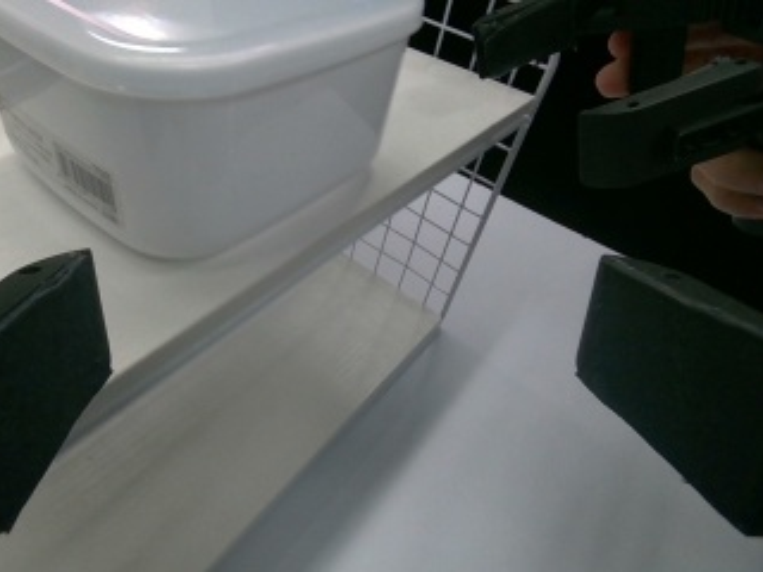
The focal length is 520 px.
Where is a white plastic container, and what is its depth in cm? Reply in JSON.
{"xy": [194, 108], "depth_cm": 12.1}
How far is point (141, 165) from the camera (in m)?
0.130
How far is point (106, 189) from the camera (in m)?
0.143
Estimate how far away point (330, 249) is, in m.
0.186
